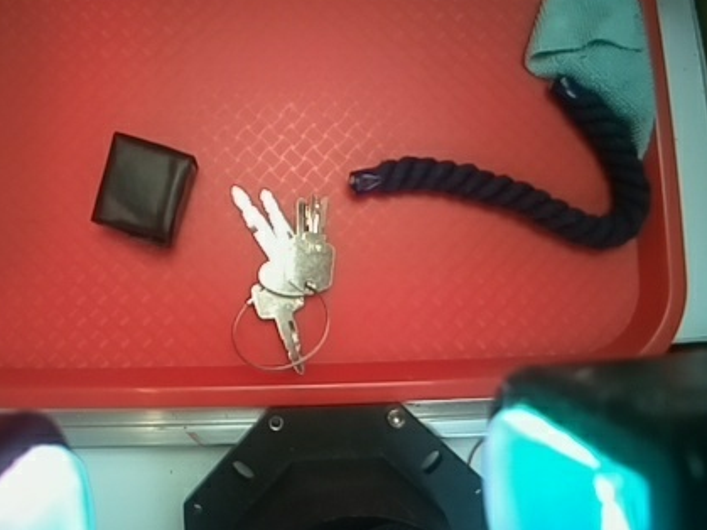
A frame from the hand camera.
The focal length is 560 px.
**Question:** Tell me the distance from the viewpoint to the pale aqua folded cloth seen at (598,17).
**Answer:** The pale aqua folded cloth seen at (598,17) sits about 30.8 cm away.

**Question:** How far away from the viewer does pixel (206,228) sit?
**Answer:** Its depth is about 28.6 cm.

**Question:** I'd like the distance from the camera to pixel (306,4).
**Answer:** 30.0 cm or so.

